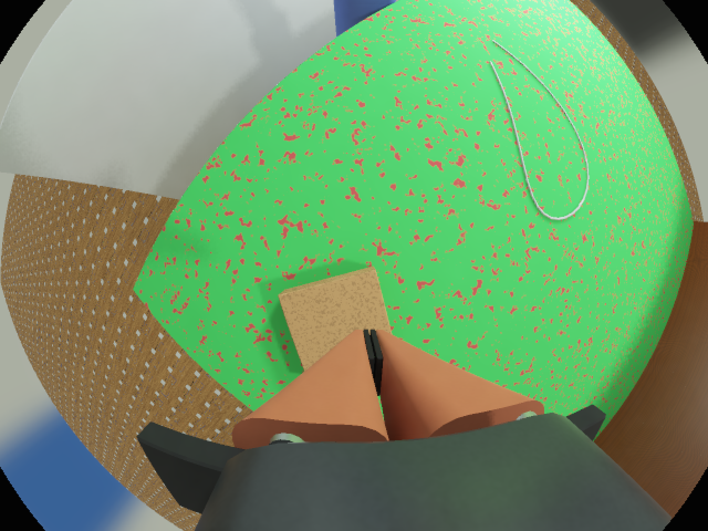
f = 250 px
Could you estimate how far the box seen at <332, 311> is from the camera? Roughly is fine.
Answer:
0.21 metres
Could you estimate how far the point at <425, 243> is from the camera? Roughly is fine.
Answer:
0.24 metres
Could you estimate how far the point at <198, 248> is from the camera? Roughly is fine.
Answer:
0.24 metres
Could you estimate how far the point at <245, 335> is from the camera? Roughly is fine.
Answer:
0.25 metres
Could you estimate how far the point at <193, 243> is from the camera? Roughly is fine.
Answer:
0.23 metres
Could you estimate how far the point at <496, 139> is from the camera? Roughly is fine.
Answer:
0.22 metres
